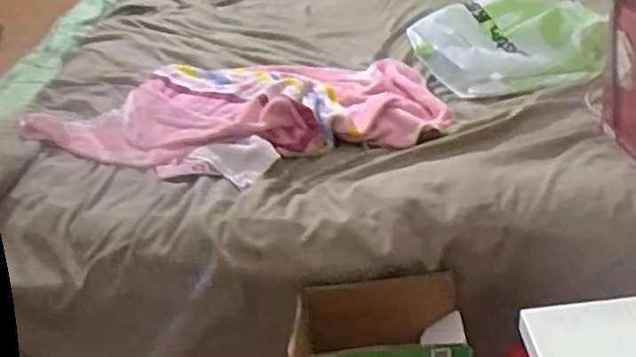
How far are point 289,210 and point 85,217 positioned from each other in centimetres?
27.6

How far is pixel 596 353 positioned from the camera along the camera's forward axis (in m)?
0.49

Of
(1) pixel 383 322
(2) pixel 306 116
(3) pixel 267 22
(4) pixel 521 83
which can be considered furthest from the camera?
(3) pixel 267 22

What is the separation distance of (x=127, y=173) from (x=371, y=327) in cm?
44.4

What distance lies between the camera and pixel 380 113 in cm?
102.4

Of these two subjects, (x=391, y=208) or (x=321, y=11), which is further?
(x=321, y=11)

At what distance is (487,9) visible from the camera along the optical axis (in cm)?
121.5

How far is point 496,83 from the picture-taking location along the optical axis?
3.635 ft

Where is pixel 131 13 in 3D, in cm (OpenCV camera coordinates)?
(-44.6, -39.5, 160.3)

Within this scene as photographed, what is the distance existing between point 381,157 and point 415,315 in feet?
0.80

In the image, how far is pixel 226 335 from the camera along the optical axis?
87.5 cm

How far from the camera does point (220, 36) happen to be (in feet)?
4.87

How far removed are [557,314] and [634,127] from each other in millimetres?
443

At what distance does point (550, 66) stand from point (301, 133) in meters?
0.43

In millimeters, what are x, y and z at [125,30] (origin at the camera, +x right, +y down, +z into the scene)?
(-439, -337, 1525)

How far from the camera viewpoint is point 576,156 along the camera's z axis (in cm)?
86.8

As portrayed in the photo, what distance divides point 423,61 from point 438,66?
2.9cm

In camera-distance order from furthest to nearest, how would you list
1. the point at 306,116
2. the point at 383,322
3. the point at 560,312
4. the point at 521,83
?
the point at 521,83 → the point at 306,116 → the point at 383,322 → the point at 560,312

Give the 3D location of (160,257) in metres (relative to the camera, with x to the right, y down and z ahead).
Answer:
(-0.199, 0.100, 0.845)

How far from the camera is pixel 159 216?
0.87 m

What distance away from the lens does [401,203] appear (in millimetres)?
816

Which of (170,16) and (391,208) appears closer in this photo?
(391,208)
